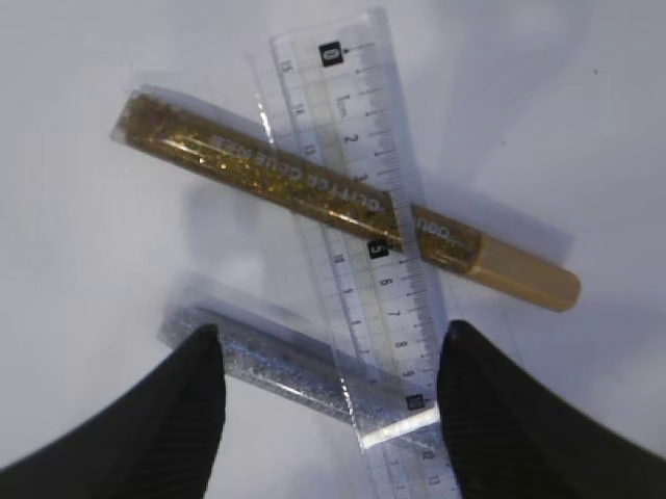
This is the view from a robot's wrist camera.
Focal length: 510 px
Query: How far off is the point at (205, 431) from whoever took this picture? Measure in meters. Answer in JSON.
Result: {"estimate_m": 0.102}
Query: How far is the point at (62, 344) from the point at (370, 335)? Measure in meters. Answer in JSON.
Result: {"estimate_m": 0.097}
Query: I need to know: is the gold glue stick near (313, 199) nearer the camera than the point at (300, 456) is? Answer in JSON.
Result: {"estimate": true}
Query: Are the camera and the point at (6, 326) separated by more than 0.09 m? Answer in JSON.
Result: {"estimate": true}
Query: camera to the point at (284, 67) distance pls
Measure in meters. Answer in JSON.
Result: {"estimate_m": 0.135}
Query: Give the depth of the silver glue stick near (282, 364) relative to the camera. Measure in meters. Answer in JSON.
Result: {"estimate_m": 0.155}
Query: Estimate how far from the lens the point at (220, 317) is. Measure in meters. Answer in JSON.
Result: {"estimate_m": 0.156}
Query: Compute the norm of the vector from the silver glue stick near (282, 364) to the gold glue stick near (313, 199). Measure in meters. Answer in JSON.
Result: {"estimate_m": 0.054}
